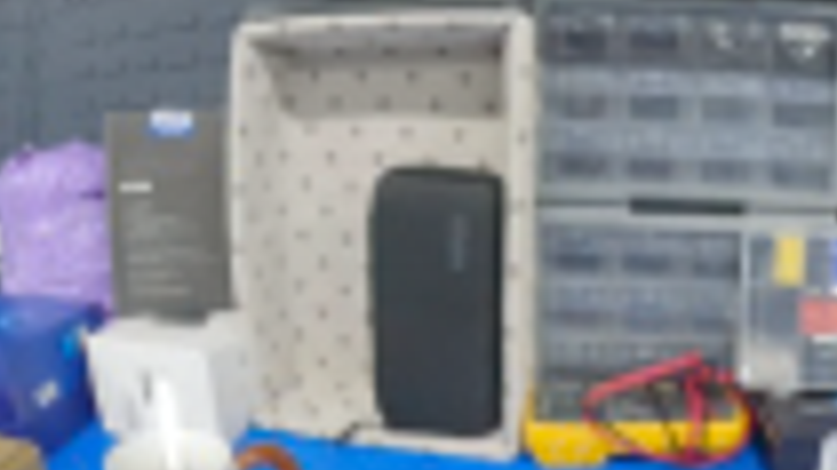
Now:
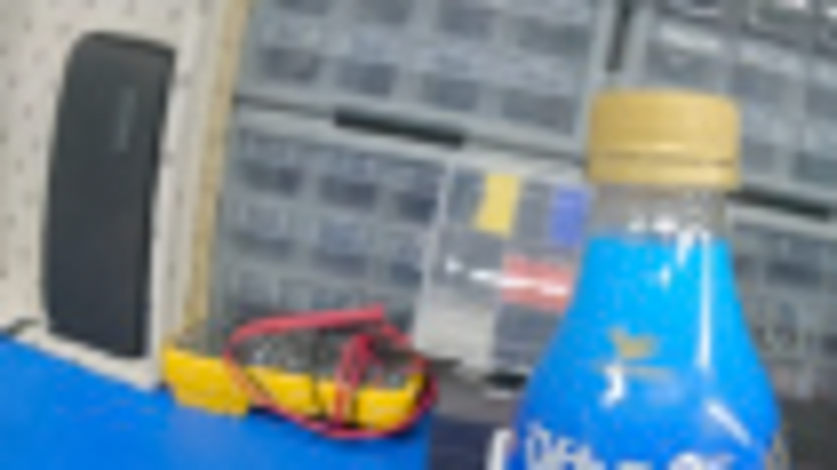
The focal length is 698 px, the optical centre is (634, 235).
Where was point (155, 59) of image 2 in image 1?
[481, 187]
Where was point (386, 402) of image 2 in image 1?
[726, 430]
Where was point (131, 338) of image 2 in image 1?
[487, 421]
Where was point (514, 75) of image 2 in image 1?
[777, 150]
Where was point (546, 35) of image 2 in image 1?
[797, 113]
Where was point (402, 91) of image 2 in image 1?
[684, 176]
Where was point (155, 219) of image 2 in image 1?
[503, 320]
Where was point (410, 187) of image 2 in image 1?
[703, 253]
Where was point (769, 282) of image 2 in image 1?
out of view
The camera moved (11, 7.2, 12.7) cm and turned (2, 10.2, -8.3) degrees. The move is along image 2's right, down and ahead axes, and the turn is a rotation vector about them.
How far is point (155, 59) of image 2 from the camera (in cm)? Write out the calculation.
In image 1: (481, 187)
Lens distortion: too large to triangulate
Depth ≈ 35.9 cm
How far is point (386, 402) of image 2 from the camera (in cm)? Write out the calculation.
In image 1: (726, 430)
Lens distortion: too large to triangulate
Depth ≈ 41.1 cm
